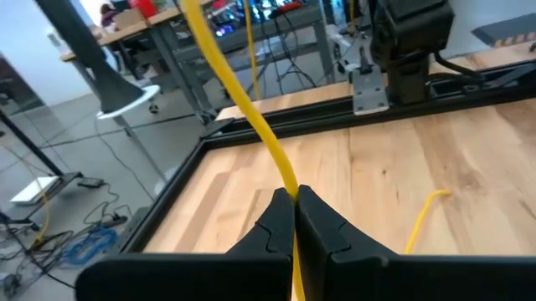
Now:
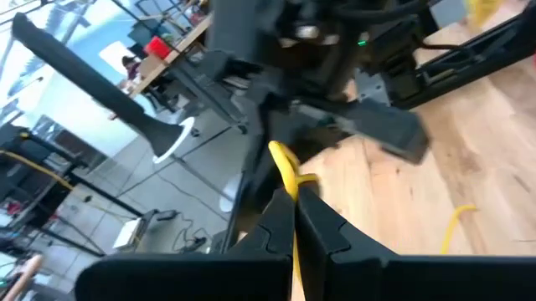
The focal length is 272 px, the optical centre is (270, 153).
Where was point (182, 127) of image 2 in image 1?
[142, 91]
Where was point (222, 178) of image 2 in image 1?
[167, 162]
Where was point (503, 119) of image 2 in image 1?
[509, 145]
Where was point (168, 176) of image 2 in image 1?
[110, 142]
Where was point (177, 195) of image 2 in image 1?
[111, 165]
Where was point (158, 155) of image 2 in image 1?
[105, 112]
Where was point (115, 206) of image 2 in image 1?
[32, 156]
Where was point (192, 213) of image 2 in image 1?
[121, 188]
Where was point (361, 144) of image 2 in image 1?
[346, 139]
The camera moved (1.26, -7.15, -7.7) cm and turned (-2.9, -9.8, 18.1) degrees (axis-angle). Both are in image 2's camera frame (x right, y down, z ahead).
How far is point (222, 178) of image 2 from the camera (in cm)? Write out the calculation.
In image 1: (167, 162)
Lens distortion: small
Corrected for the turn = (167, 162) rotated by (2.9, 9.8, -18.1) degrees = (222, 171)
Shift in y = 171 − 178 = -7 px, too small to triangulate
Depth by eye ≈ 245.4 cm
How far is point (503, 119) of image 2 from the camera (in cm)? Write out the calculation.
In image 1: (509, 145)
Lens distortion: small
Corrected for the turn = (509, 145) rotated by (2.9, 9.8, -18.1) degrees = (589, 31)
Shift in y = 31 − 119 = -88 px
Pixels from centre = 31 − 153 = -122 px
Depth = (focal length × move down − pixels from centre × move ahead) ÷ shift = (272 × (-7.15) − (-122) × (-7.7)) ÷ (-88) = (-1944.8 − 939.4) ÷ (-88) = -2884.2 ÷ (-88) = 32.8 cm
